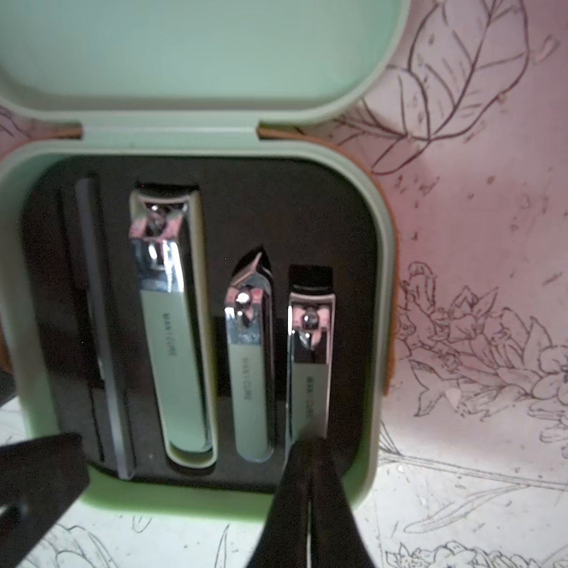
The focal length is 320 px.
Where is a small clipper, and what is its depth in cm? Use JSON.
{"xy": [247, 300], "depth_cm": 8.7}
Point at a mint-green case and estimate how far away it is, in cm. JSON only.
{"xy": [172, 77], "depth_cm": 8.1}
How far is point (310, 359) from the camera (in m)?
0.091
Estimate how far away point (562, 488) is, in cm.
11.3
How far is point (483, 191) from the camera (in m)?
0.090
